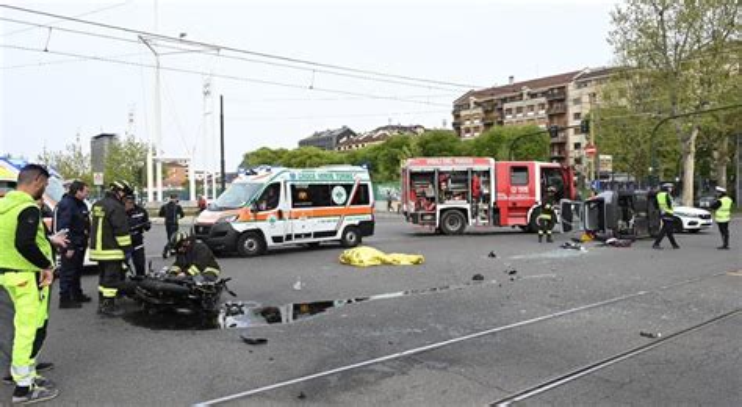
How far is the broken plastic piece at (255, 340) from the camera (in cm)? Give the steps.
Endpoints: (240, 338), (267, 341)
Actual size ≈ 30.3 cm
Size in pixels = √((267 - 240)² + (341 - 338)²) = 27 px
Focal length ≈ 580 px
Depth = focal length · actual size / size in pixels = 580 · 30.3 / 27 = 650.9 cm
